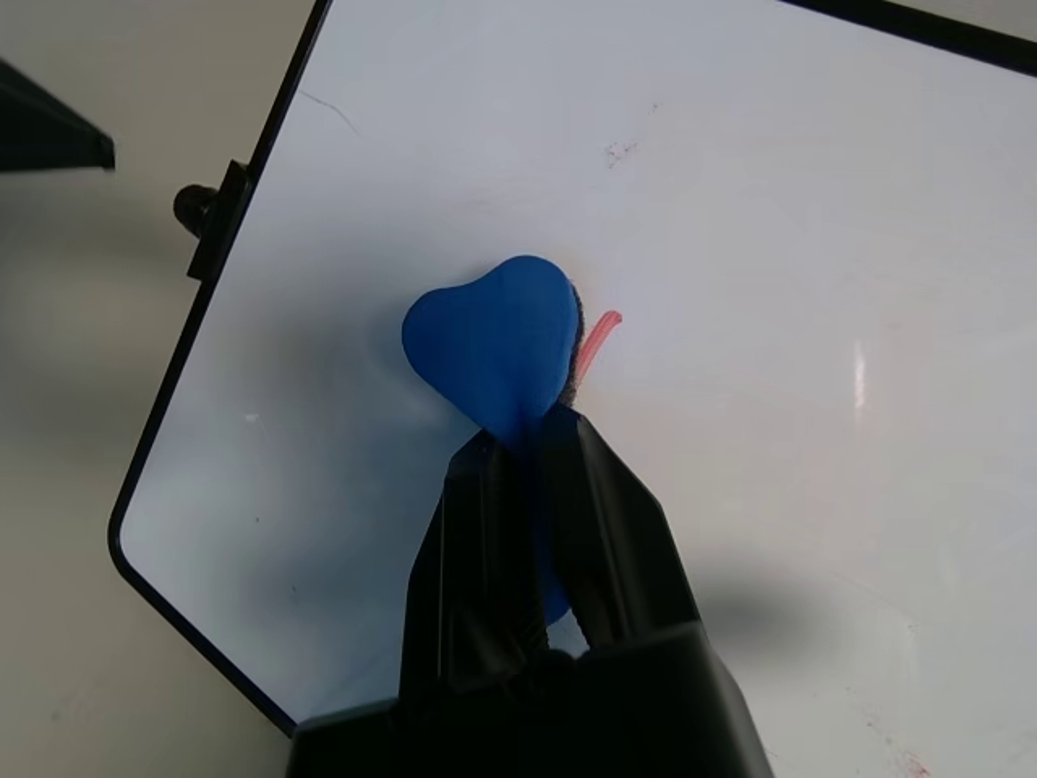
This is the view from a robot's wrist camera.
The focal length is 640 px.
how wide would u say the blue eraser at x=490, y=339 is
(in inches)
roughly 1.2 in

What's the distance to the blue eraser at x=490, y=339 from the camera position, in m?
It's 0.127 m away.

